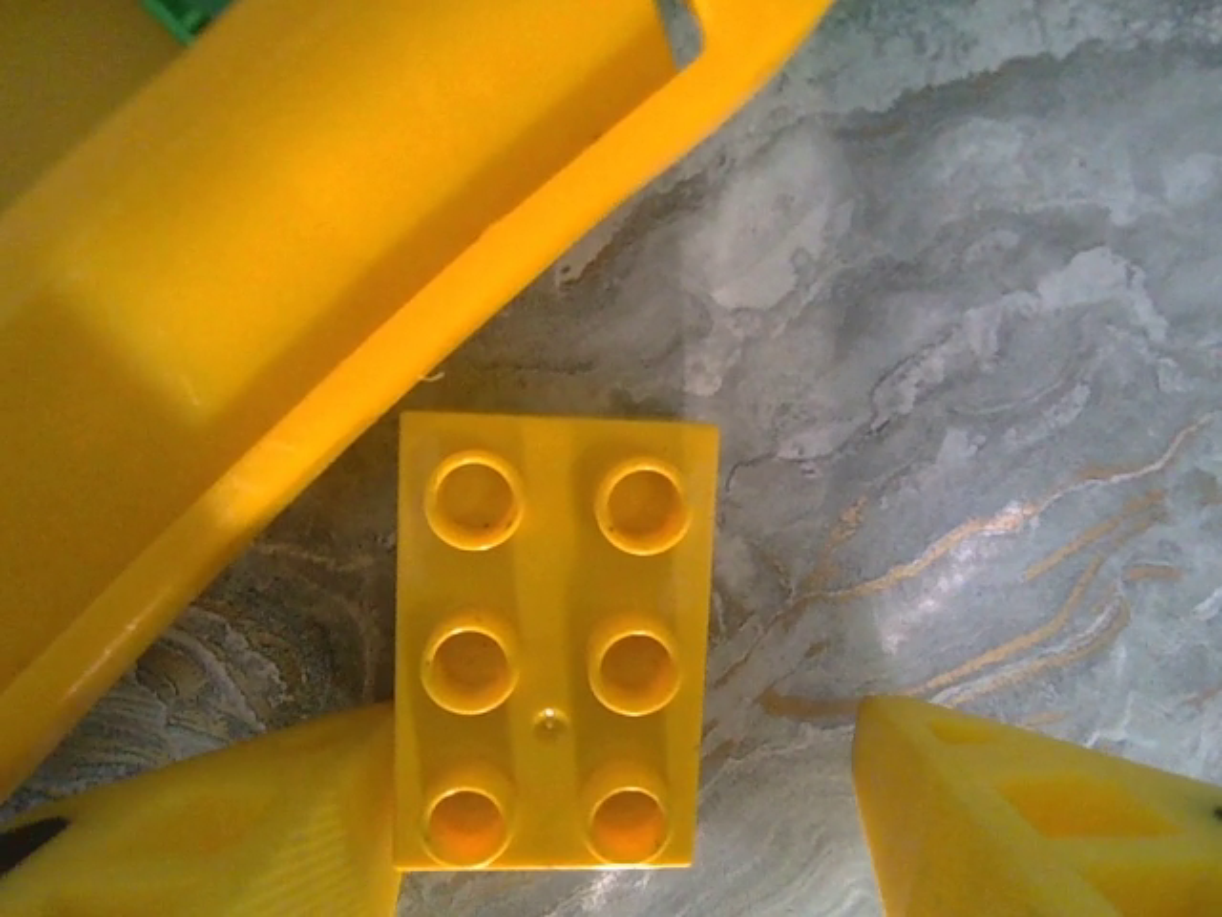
* **distance between the yellow-orange studded plastic brick seen at [558, 533] and the yellow bin seen at [430, 161]:** 3.7 centimeters.
* **the yellow-orange studded plastic brick seen at [558, 533] len:** 4.6 centimeters.
* **depth reading for the yellow-orange studded plastic brick seen at [558, 533]:** 7.4 centimeters.
* **gripper opening for the yellow-orange studded plastic brick seen at [558, 533]:** 3.1 centimeters.
